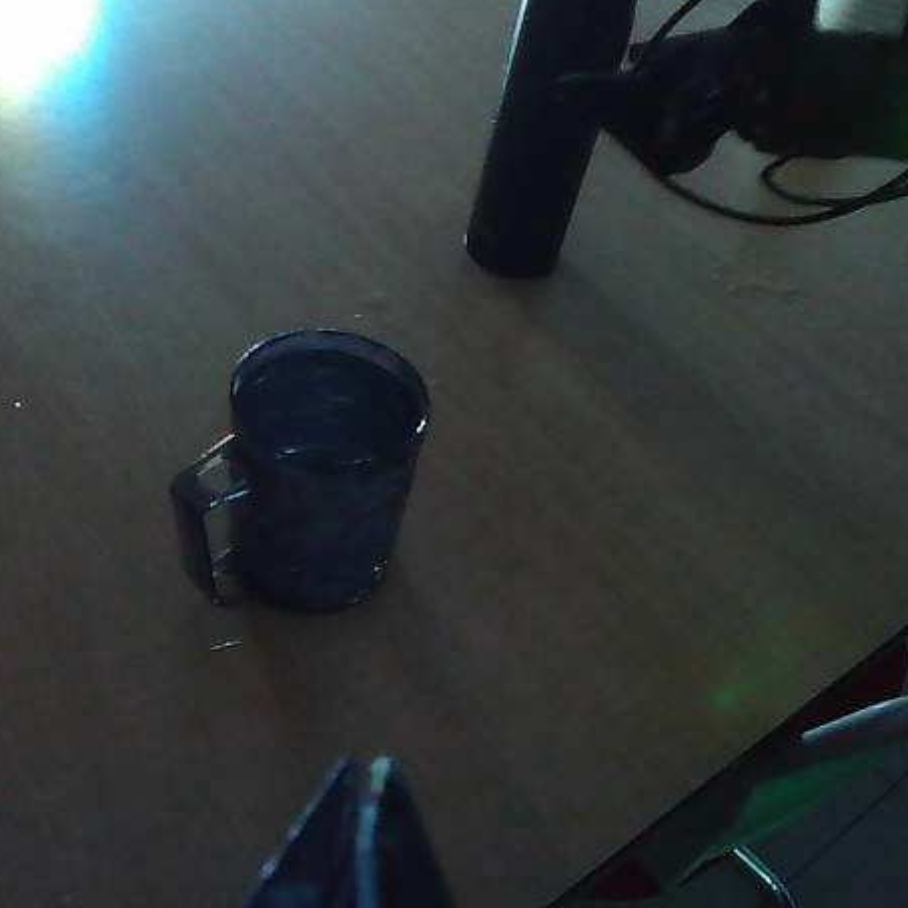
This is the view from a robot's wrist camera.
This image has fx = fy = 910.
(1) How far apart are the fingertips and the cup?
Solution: 11.5 inches, roughly.
